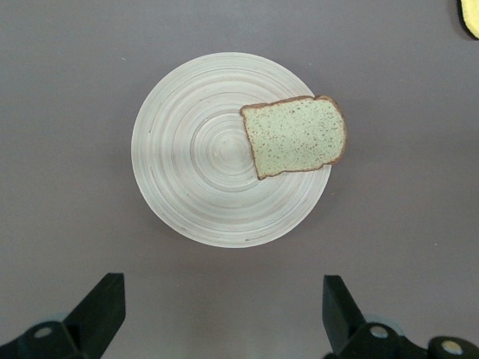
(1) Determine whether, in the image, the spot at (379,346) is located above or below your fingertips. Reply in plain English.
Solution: In the image, the spot at (379,346) is below the fingertips.
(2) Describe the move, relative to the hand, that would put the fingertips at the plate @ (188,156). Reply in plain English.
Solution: To get to the plate: 0.08 metres to the left, 0.03 metres up and 0.36 metres forward.
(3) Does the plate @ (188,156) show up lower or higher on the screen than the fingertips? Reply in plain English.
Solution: The plate @ (188,156) is higher in the photo.
